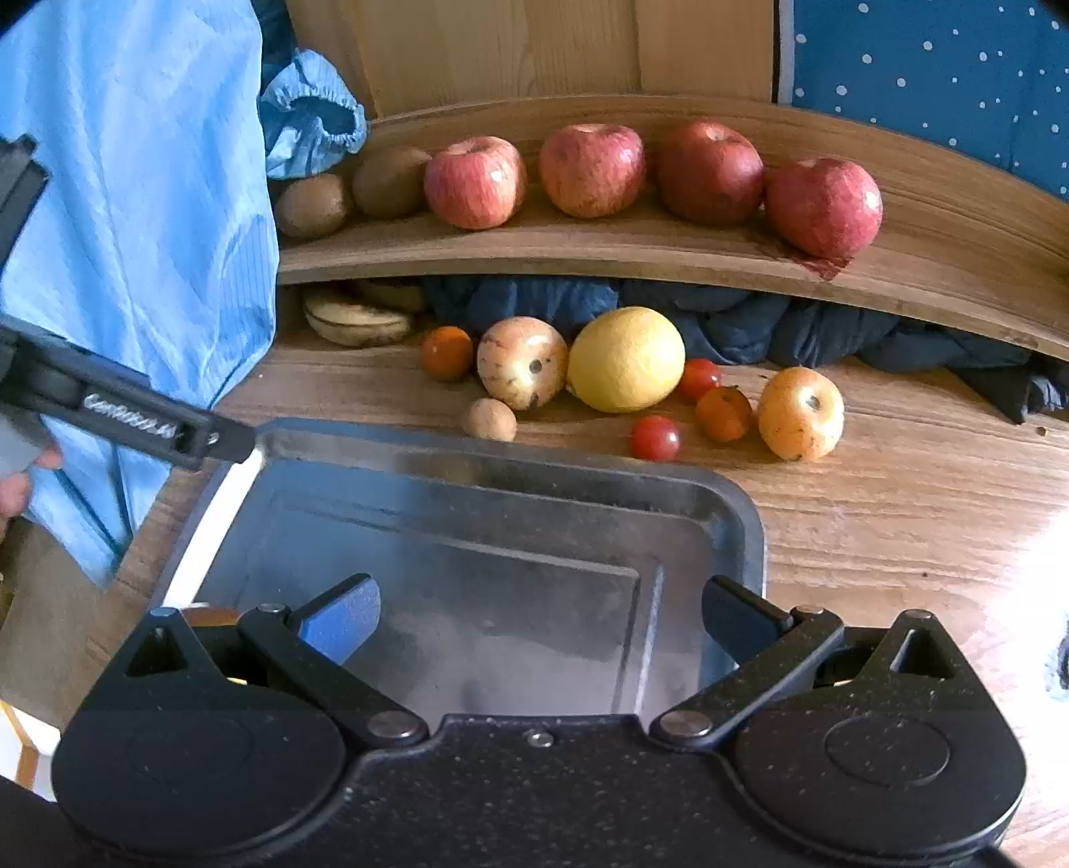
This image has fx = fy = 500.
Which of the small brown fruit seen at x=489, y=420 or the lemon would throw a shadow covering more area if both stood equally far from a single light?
the lemon
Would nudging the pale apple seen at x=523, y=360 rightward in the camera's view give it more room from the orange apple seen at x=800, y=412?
no
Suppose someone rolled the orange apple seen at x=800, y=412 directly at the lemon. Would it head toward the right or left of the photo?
left
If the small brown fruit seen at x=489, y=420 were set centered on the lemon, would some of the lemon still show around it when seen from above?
yes
